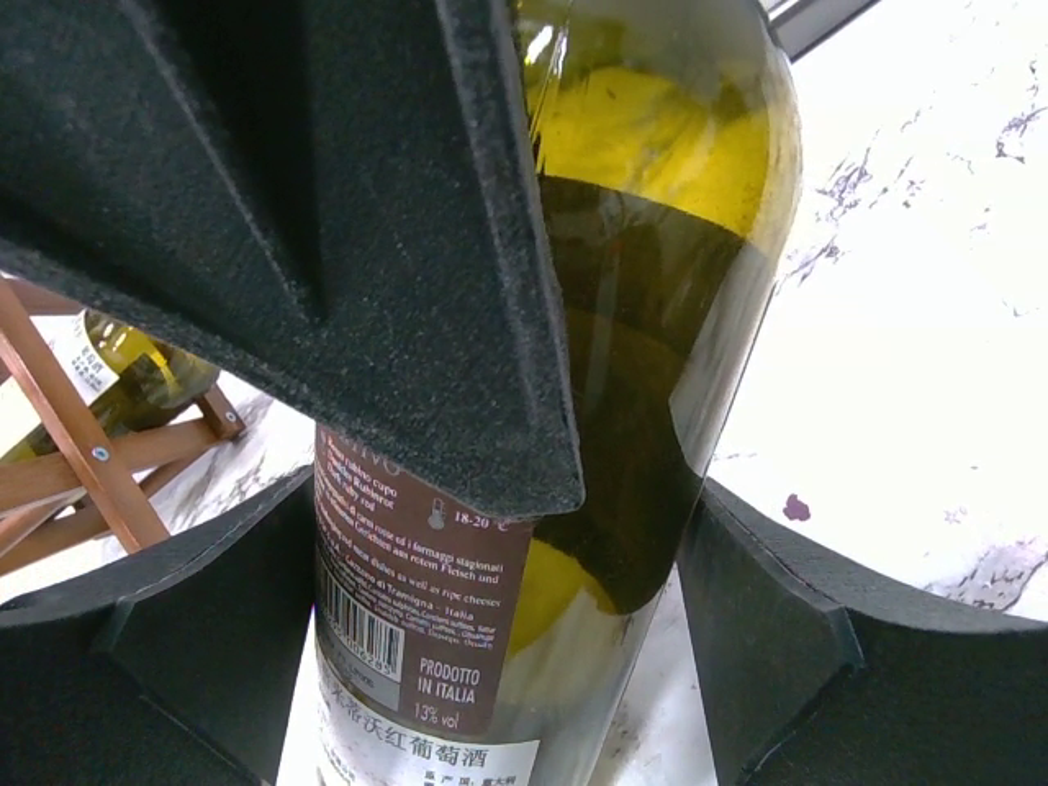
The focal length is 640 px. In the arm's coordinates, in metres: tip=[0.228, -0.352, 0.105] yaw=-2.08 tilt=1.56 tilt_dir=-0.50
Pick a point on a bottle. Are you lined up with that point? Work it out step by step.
Bottle: at (478, 637)
Going straight down, the gripper lands at: (652, 608)
Offset right in the image ≈ 0.009 m (measured in the arm's xy plane; from this camera angle, the point appears left of the landing spot)
Offset up in the image ≈ -0.042 m
Image right, in the arm's axes = (cos(yaw), sin(yaw)) = (cos(-2.08), sin(-2.08)) = (-0.487, -0.873)
Image up, in the arm's axes = (-sin(yaw), cos(yaw)) = (0.873, -0.487)
Move = offset right × image right + offset up × image up = 0.009 × (-0.487, -0.873) + (-0.042) × (0.873, -0.487) = (-0.041, 0.013) m
Target = tip + move = (0.228, -0.352) + (-0.041, 0.013) = (0.187, -0.339) m
Length of the move = √((-0.041)² + 0.013²) = 0.043 m
Lined up (within 0.02 m)? 0.043 ≥ 0.02, so no
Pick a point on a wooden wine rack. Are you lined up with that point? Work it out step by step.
Wooden wine rack: at (92, 467)
Going straight down, the gripper lands at: (652, 608)
Offset right in the image ≈ -0.235 m
Offset up in the image ≈ 0.085 m
Image right, in the arm's axes = (cos(yaw), sin(yaw)) = (cos(-2.08), sin(-2.08)) = (-0.487, -0.873)
Image up, in the arm's axes = (-sin(yaw), cos(yaw)) = (0.873, -0.487)
Move = offset right × image right + offset up × image up = -0.235 × (-0.487, -0.873) + 0.085 × (0.873, -0.487) = (0.189, 0.164) m
Target = tip + move = (0.228, -0.352) + (0.189, 0.164) = (0.417, -0.188) m
Length of the move = √(0.189² + 0.164²) = 0.250 m
Lined up (within 0.02 m)? 0.250 ≥ 0.02, so no
